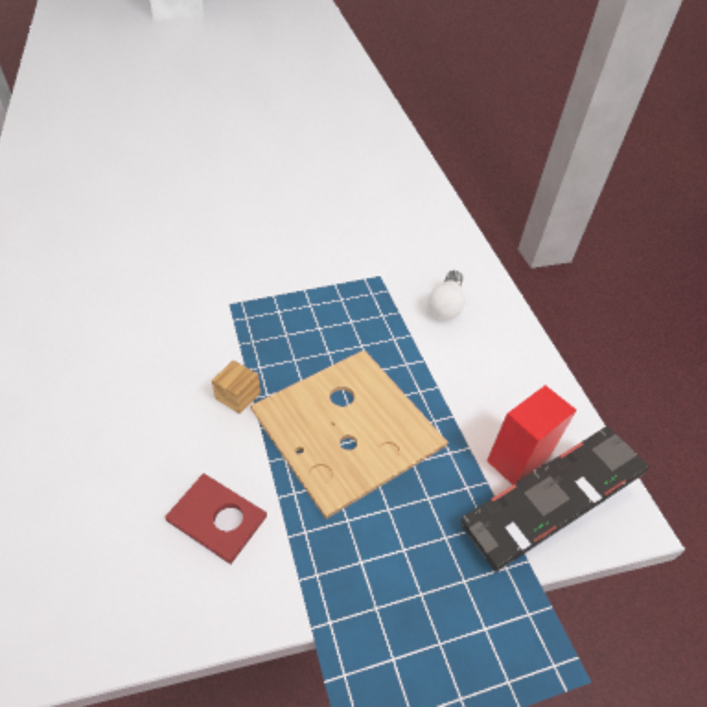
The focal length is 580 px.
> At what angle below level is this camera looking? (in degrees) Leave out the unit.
49
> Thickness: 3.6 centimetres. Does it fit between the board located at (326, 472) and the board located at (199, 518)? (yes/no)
Yes
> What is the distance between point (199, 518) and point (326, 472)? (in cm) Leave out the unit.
14.6
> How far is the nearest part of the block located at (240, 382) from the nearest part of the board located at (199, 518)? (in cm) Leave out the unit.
9.1
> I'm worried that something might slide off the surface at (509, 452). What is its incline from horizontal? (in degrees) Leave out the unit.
90
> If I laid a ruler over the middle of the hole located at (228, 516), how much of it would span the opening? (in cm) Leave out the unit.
3.1
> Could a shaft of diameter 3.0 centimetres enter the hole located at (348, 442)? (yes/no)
No
